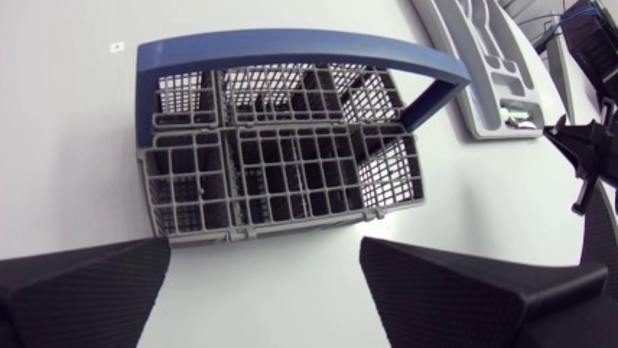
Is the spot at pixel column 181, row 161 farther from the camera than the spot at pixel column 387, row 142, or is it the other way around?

spot at pixel column 387, row 142

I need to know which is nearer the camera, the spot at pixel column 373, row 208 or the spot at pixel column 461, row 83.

spot at pixel column 461, row 83

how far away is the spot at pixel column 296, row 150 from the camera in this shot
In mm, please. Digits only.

237

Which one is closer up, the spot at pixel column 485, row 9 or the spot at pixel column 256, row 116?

spot at pixel column 256, row 116

